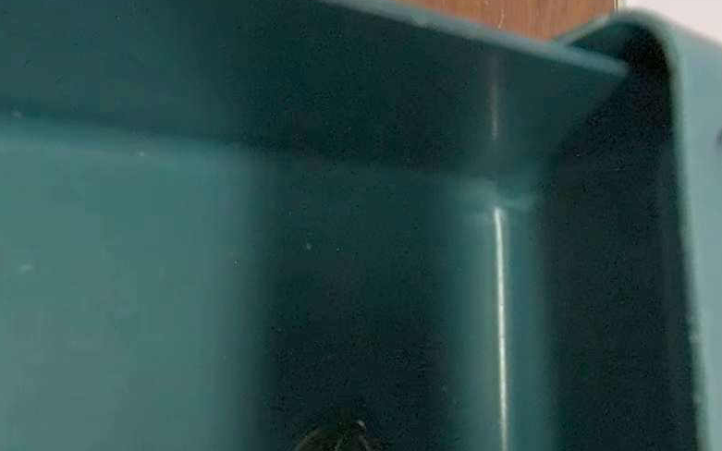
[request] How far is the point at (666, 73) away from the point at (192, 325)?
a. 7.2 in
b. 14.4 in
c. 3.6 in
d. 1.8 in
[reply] c. 3.6 in
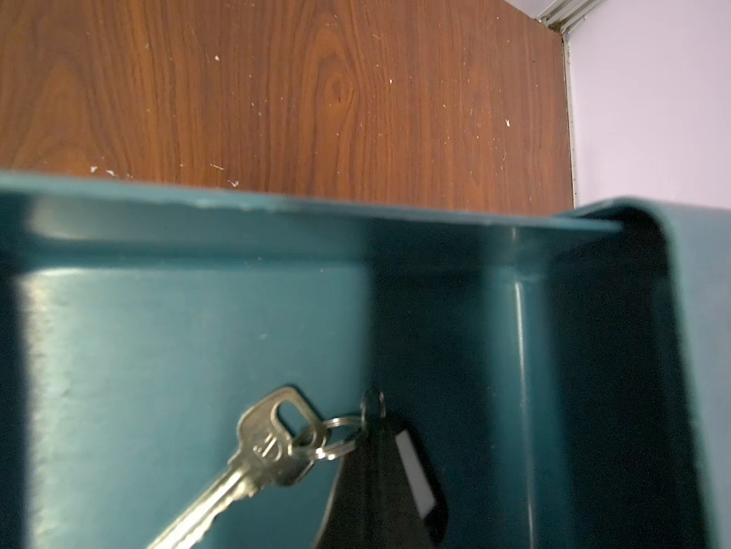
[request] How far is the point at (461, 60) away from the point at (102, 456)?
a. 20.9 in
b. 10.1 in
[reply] a. 20.9 in
